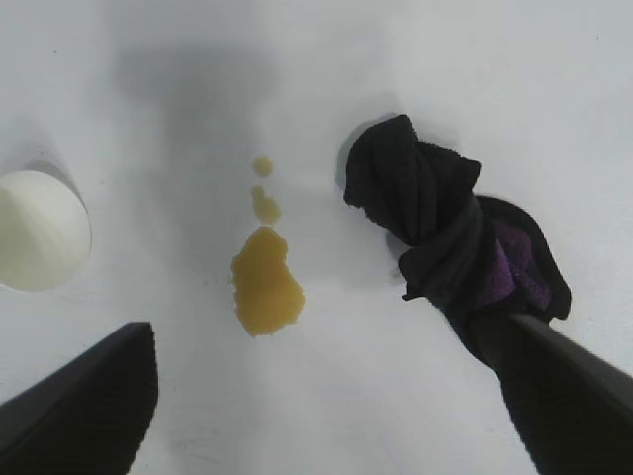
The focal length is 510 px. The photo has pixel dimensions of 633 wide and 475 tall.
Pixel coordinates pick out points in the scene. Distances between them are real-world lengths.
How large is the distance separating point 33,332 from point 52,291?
0.029m

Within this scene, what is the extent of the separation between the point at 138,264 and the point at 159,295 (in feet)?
0.073

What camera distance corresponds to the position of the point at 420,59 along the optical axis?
25.0 centimetres

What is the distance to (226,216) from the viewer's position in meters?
0.281

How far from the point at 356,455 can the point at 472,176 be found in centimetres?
15.2

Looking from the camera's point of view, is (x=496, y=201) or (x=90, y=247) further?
(x=90, y=247)

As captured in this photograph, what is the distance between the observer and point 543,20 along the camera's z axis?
23.4 centimetres

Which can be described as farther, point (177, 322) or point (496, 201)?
point (177, 322)

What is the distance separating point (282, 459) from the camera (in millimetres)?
271

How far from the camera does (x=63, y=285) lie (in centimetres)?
31.1

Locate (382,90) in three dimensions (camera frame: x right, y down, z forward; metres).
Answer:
(0.031, -0.068, 0.255)

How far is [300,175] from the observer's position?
269 mm

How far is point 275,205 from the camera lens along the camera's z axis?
273mm

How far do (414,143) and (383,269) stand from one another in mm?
68

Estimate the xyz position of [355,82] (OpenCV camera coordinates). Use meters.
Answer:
(0.018, -0.074, 0.260)

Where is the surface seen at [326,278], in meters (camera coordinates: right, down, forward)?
(0.004, 0.027, 0.265)

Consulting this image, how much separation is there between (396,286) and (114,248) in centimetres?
16.7

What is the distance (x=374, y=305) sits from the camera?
0.258 m

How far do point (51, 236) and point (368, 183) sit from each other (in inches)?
8.10

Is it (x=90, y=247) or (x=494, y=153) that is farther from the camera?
(x=90, y=247)

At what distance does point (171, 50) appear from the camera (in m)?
0.290
